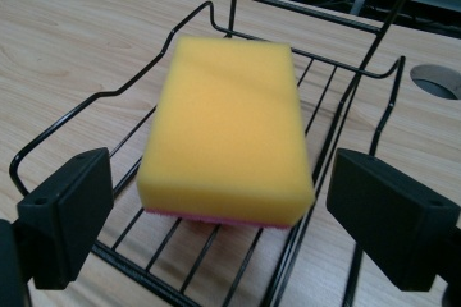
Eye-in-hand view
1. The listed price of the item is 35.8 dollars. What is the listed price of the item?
The listed price of the item is 35.8 dollars.
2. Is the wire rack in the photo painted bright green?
No, the wire rack is black rather than bright green.
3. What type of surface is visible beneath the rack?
A light surface with a wood-grain pattern.
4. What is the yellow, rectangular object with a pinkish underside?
It appears to be a sponge.
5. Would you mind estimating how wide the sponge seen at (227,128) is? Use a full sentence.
Side to side, the width of the sponge seen at (227,128) is about 2.7 inches.
